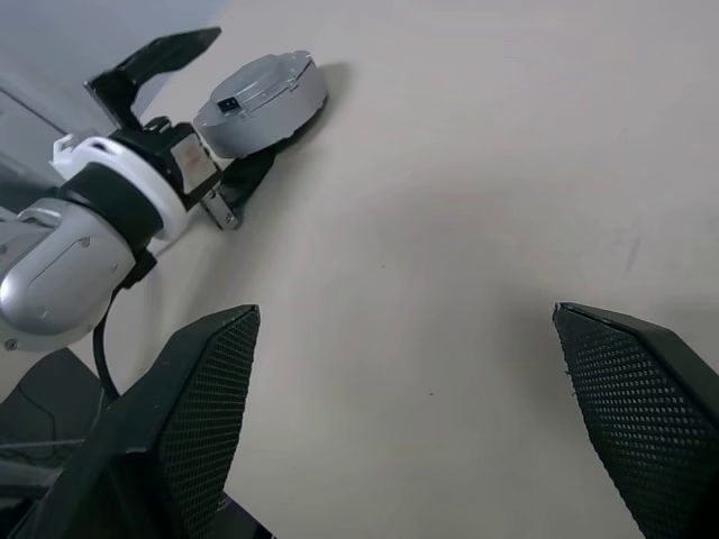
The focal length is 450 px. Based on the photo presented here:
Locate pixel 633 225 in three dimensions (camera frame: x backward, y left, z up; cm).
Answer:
(-14.1, -9.0, 1.4)

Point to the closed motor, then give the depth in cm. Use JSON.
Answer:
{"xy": [261, 101], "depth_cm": 27.7}

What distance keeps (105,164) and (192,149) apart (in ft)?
0.144

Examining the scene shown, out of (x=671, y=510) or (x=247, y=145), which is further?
(x=247, y=145)

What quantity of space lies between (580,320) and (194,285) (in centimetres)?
25.0

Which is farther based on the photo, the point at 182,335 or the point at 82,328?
the point at 82,328

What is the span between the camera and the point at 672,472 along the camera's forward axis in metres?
0.064

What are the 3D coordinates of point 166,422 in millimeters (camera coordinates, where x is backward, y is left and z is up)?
(-58, 25, -20)

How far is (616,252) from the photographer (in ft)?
0.458

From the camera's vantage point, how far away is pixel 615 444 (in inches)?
3.02

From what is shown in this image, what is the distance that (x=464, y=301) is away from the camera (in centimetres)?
16.1

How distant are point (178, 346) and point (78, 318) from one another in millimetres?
161

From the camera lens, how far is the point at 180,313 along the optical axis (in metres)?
0.285

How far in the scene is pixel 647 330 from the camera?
0.074 meters

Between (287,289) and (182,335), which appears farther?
(287,289)

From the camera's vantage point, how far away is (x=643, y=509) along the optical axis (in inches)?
2.71

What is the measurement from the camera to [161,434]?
0.056 m

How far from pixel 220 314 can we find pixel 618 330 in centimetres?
7.5
